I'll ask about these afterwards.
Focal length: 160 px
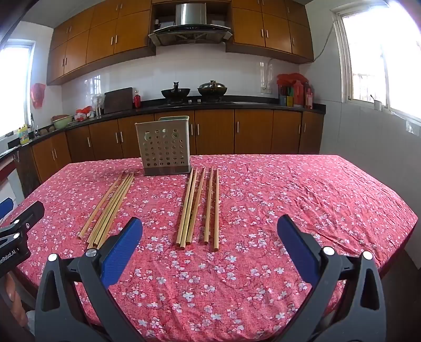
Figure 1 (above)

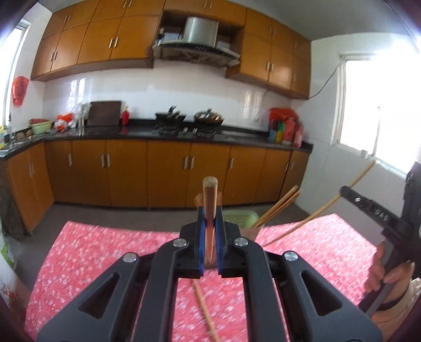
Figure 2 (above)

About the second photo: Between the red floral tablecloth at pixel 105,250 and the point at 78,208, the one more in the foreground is the red floral tablecloth at pixel 105,250.
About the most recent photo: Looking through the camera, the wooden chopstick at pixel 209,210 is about 102 millimeters away.
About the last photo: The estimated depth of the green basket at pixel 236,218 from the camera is 383 millimeters.
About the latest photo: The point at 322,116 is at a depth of 1620 millimeters.
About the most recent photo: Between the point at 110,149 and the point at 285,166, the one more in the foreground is the point at 110,149.
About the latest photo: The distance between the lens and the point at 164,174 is 1436 millimeters.
